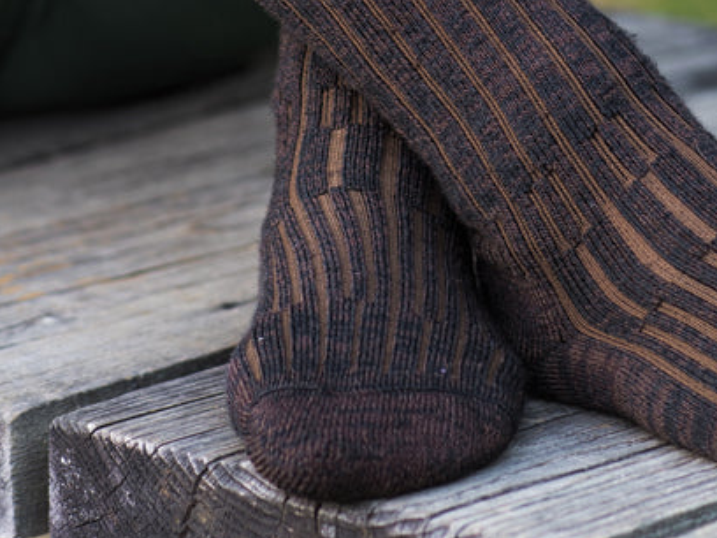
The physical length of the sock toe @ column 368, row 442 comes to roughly 3.3 in.
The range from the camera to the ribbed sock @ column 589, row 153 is 45.5 in.
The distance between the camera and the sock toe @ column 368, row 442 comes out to 42.8 in.
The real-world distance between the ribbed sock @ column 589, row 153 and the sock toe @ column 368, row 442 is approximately 5.0 in.
